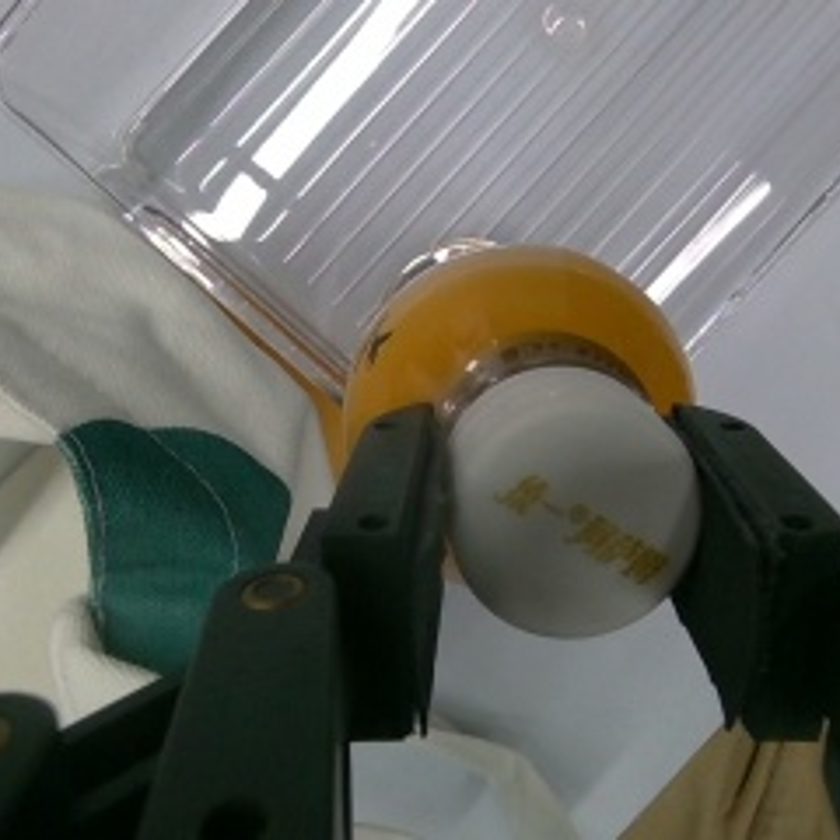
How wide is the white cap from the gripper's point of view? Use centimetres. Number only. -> 3
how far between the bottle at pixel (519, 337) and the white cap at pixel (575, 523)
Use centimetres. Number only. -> 4
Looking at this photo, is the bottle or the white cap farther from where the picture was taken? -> bottle
